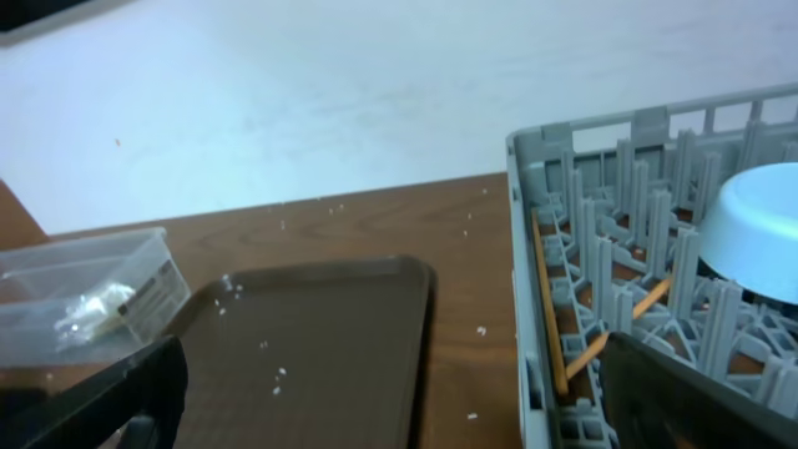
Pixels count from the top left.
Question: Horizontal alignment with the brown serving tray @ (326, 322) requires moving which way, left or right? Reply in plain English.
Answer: Left, I think.

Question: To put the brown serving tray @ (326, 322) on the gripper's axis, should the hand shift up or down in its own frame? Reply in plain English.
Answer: Move down.

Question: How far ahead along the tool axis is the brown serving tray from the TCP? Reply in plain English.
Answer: About 26.3 centimeters along the axis.

